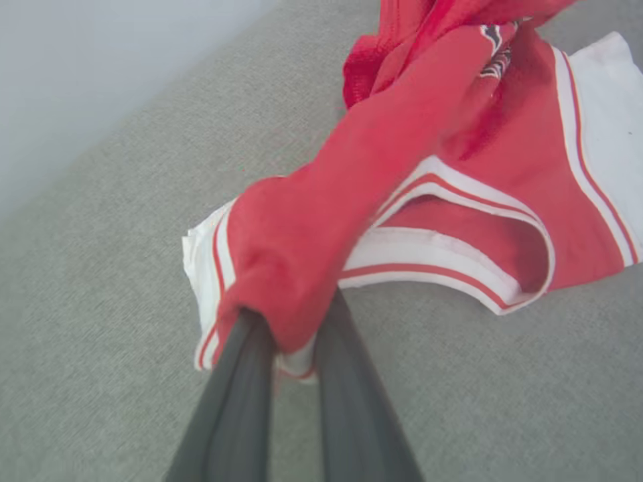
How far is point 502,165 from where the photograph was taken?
19.8 cm

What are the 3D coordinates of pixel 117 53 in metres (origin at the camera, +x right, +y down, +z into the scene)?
(-0.239, -0.221, 0.361)

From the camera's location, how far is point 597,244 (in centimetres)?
20.2

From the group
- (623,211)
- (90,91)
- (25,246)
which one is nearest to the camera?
(623,211)

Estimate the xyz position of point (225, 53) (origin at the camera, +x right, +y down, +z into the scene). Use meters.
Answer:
(-0.096, -0.186, 0.314)

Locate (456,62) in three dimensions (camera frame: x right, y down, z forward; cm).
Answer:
(5.3, -7.1, 12.9)

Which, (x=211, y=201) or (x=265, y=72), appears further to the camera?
(x=265, y=72)

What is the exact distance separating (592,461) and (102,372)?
10.91 inches

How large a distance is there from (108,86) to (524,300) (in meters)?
0.473

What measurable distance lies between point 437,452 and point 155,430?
0.152 metres

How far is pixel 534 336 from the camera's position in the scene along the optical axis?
188 mm

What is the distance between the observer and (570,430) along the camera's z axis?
17.5cm

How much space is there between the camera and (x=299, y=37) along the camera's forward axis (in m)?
0.297

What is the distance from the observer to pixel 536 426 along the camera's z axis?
17.5cm

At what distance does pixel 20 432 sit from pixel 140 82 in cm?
39.2

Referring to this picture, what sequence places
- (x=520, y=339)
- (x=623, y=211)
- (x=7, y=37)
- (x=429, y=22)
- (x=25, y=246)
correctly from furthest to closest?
(x=7, y=37)
(x=25, y=246)
(x=623, y=211)
(x=520, y=339)
(x=429, y=22)

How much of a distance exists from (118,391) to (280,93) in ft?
0.796

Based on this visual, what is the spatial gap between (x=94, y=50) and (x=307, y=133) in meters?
0.293

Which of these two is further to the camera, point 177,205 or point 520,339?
point 177,205

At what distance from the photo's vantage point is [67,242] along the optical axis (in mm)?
236

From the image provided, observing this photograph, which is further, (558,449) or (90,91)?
(90,91)

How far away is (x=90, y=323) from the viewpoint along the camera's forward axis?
207 mm

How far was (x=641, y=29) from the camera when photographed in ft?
0.894
